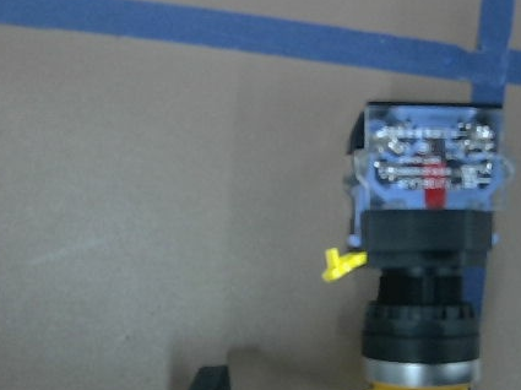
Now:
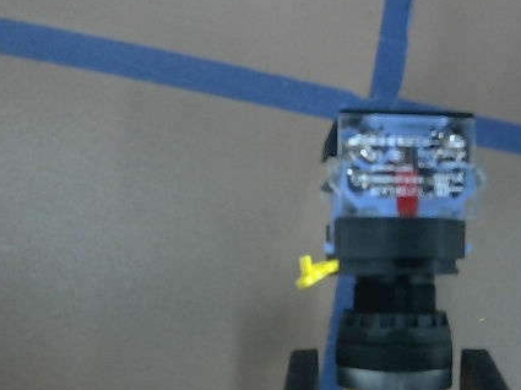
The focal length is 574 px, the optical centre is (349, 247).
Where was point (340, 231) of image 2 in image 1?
[367, 223]
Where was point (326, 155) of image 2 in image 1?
[353, 147]
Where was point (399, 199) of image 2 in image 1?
[426, 191]
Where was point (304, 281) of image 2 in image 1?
[331, 274]
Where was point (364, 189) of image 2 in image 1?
[391, 182]
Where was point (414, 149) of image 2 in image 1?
[442, 140]
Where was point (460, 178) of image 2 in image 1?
[488, 169]
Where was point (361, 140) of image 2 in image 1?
[388, 132]
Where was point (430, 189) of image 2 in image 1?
[458, 181]
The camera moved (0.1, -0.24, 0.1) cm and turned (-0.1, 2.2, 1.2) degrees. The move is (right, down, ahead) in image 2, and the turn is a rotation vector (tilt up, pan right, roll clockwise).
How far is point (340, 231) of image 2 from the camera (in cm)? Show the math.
Match in image 1: (367, 223)
Lens distortion: small
Without the rotation = (367, 223) rotated by (0.1, -2.2, -1.2) degrees = (344, 222)
Parallax in y = 222 - 231 = -9 px, too small to triangulate
Depth by eye ~ 12.9 cm
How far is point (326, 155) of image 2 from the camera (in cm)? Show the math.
Match in image 1: (353, 147)
Lens distortion: small
Without the rotation = (353, 147) rotated by (0.1, -2.2, -1.2) degrees = (329, 146)
Parallax in y = 146 - 155 = -9 px, too small to triangulate
Depth by eye ~ 14.9 cm
